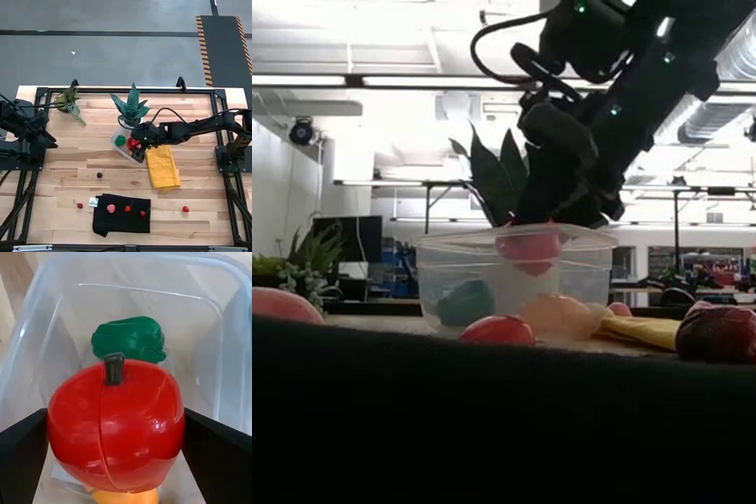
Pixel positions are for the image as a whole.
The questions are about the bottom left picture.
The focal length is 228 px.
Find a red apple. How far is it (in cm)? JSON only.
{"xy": [112, 423], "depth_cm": 7.7}
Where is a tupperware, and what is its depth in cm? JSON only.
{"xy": [40, 315], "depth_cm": 22.3}
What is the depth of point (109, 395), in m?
0.083
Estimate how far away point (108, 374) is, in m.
0.085
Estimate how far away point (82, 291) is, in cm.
22.7
